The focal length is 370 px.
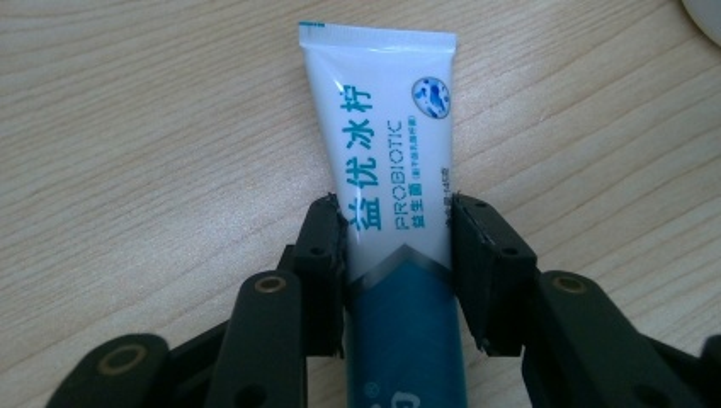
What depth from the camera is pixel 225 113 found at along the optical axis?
0.12 metres

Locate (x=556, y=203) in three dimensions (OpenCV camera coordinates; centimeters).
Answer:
(6.0, 0.0, 11.2)

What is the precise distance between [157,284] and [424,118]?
92 mm

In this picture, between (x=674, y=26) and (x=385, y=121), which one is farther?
(x=674, y=26)

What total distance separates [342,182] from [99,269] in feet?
0.28

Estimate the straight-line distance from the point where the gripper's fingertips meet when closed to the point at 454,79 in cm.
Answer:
5.0

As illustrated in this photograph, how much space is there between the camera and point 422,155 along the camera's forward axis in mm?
85

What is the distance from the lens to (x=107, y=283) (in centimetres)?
11.2

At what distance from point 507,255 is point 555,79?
7.4 cm

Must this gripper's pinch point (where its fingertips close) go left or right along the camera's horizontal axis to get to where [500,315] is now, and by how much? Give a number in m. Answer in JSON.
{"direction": "right", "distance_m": 0.018}

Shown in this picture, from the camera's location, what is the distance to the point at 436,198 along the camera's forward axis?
3.39 inches

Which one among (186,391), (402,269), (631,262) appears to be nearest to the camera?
(186,391)

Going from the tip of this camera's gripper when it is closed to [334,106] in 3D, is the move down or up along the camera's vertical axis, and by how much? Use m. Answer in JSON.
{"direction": "up", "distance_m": 0.030}

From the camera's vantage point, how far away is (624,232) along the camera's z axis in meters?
0.11

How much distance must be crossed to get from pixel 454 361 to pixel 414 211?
3.3cm

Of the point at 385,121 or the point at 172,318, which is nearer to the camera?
the point at 385,121

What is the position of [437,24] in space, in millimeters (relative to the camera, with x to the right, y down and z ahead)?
(24, -56, 115)

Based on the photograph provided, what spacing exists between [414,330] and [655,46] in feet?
0.38

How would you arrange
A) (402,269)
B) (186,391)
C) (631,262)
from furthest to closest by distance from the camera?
(631,262) > (402,269) > (186,391)

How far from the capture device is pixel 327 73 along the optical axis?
8.4cm

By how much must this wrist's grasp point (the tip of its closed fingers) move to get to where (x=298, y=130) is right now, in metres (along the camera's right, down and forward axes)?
(-0.029, -0.030, 0.001)

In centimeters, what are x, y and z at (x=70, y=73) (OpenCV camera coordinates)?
(-9.2, -4.1, 11.6)

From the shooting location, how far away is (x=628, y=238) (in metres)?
0.11

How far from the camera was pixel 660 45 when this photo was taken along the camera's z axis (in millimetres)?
114

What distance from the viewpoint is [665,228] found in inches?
4.36

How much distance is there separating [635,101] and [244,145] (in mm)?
122
